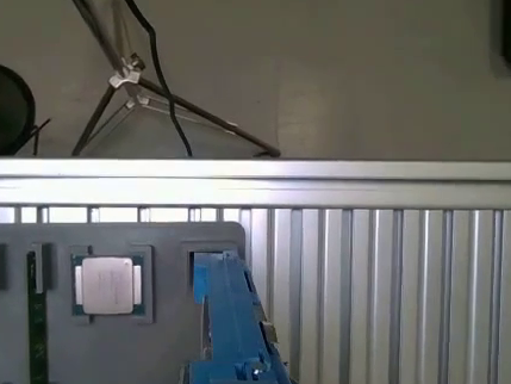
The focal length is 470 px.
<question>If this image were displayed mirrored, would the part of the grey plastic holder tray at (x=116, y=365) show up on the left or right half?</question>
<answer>right</answer>
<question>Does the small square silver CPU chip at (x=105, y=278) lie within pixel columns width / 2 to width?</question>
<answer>no</answer>
